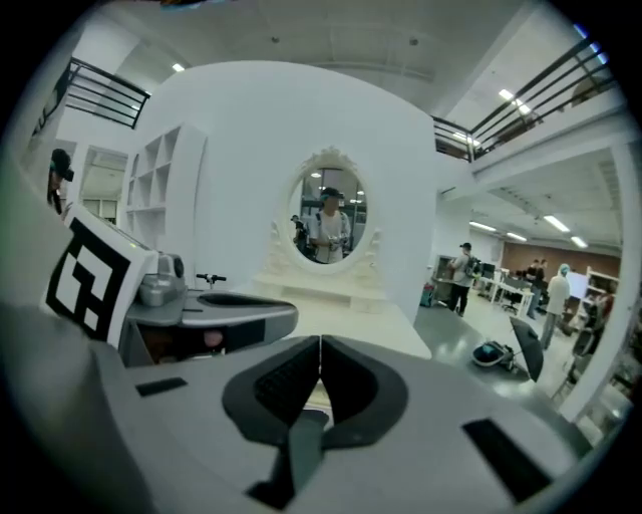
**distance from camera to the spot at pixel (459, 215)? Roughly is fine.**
291 cm

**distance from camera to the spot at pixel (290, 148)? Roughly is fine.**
79 cm

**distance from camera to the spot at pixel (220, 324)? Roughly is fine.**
7 cm

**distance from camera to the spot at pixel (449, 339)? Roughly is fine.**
161 cm

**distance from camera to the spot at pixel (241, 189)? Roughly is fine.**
88 cm

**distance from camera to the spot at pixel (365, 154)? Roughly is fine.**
73 cm

